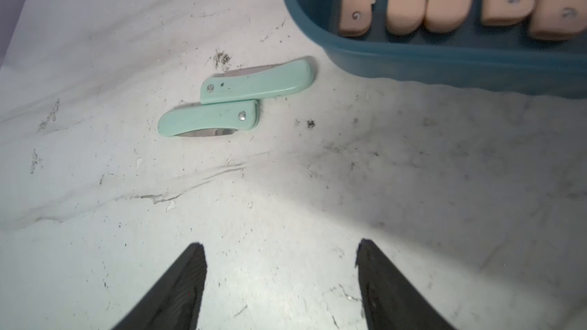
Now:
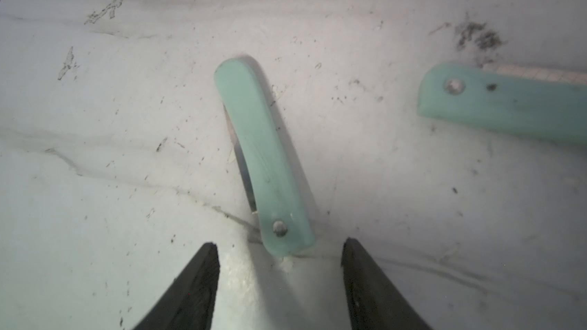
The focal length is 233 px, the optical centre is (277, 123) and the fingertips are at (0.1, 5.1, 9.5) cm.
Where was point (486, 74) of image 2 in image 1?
[220, 79]
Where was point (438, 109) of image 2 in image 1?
[207, 100]
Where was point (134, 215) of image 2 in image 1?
[97, 225]
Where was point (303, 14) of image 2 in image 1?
[153, 76]
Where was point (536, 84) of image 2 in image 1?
[236, 78]
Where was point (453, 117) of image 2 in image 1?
[211, 102]
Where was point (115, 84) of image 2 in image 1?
[67, 159]
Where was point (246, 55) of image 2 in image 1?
[132, 110]
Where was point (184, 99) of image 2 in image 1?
[107, 148]
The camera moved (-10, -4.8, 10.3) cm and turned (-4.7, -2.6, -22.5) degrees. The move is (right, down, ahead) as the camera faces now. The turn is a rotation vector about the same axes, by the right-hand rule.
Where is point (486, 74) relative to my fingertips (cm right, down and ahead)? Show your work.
Match in image 1: (220, 79)
Lens distortion: small
Corrected for the turn = (220, 79) rotated by (4.7, 2.6, 22.5) degrees = (255, 43)
Shift in x = 255 - 486 = -231 px
Pixels from centre = 255 - 277 = -22 px
Depth = (focal length × move right - pixels from centre × move ahead) / shift = (233 × (-10) - (-22) × 10.3) / (-231) = (-2330 - (-226.6)) / (-231) = -2103.4 / (-231) = 9.1 cm
Right of the camera = (x - centre x) × depth / focal length = (486 - 277) × 9.1 / 233 = 8.2 cm
Down from the camera = (y - centre y) × depth / focal length = (74 - 123) × 9.1 / 233 = -1.9 cm
From the fingertips = (right, down, depth) - fingertips = (8.2, -1.9, 9.1) - (0.1, 5.1, 9.5) = (8.1, -7.0, -0.4) cm
Between the fingers? no
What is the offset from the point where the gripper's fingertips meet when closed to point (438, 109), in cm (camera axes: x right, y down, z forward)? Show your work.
Match in image 1: (207, 100)
Lens distortion: small
Corrected for the turn = (207, 100) rotated by (4.7, 2.6, 22.5) degrees = (235, 58)
Shift in x = 235 - 438 = -203 px
Pixels from centre = 235 - 277 = -42 px
Depth = (focal length × move right - pixels from centre × move ahead) / shift = (233 × (-10) - (-42) × 10.3) / (-203) = (-2330 - (-432.6)) / (-203) = -1897.4 / (-203) = 9.3 cm
Right of the camera = (x - centre x) × depth / focal length = (438 - 277) × 9.3 / 233 = 6.4 cm
Down from the camera = (y - centre y) × depth / focal length = (109 - 123) × 9.3 / 233 = -0.6 cm
From the fingertips = (right, down, depth) - fingertips = (6.4, -0.6, 9.3) - (0.1, 5.1, 9.5) = (6.3, -5.7, -0.2) cm
Between the fingers? no
